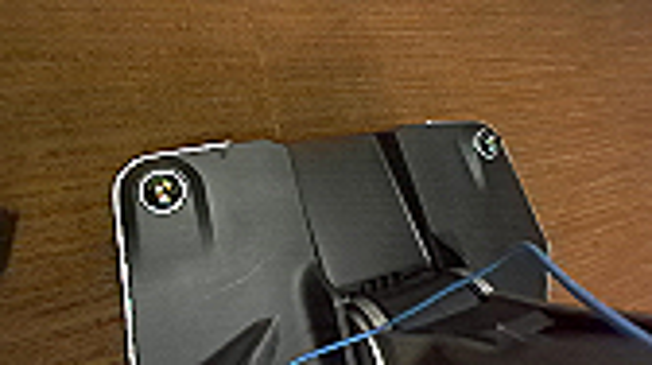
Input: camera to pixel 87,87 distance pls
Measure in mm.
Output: 728
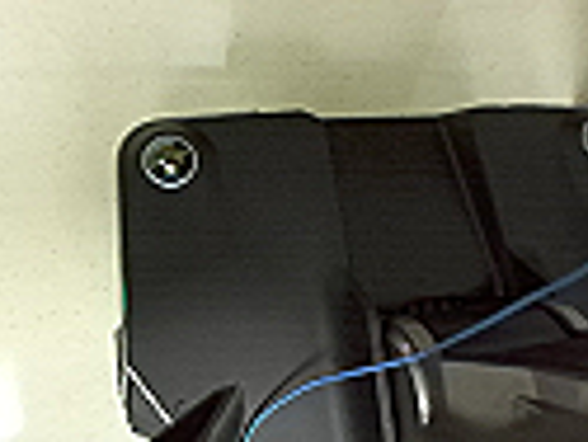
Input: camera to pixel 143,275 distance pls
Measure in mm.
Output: 414
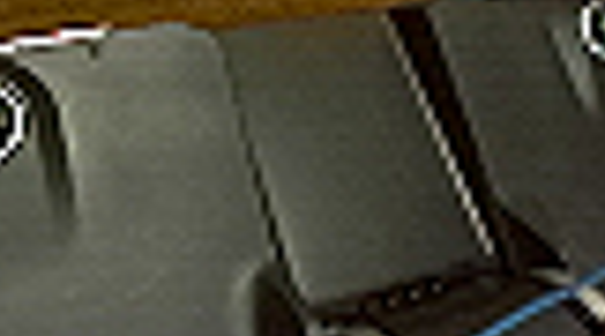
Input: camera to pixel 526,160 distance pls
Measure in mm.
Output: 568
